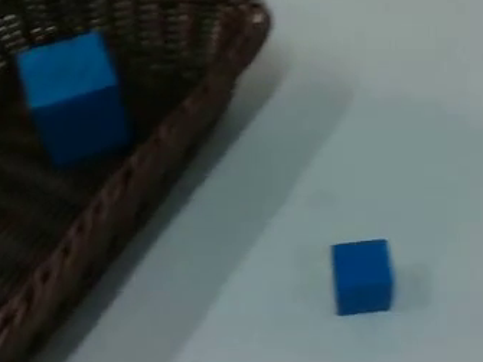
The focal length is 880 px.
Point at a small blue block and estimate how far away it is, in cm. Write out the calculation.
Pixel: (362, 274)
Endpoints: (359, 241), (367, 312)
Span in the image = sqrt((367 - 359)**2 + (312 - 241)**2) = 71 px
Actual span ~ 3.7 cm
Depth = focal length * actual span / span in the image = 880 * 3.7 / 71 = 45.9 cm
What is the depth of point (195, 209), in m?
0.513
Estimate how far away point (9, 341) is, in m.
0.393
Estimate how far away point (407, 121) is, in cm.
54.7
